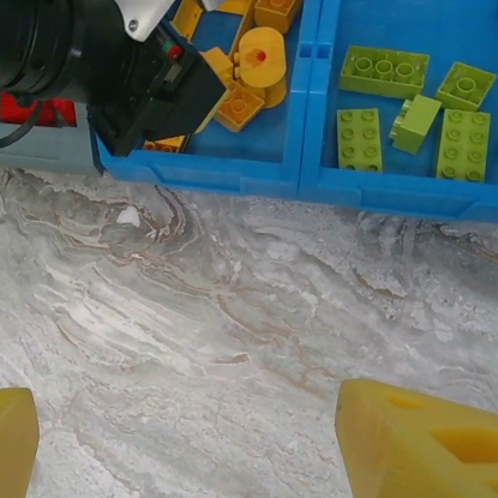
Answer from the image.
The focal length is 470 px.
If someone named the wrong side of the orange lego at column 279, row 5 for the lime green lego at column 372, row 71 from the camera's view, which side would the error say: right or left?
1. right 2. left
2
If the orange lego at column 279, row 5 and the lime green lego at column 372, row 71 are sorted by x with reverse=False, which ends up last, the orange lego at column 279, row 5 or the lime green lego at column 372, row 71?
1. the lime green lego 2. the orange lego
1
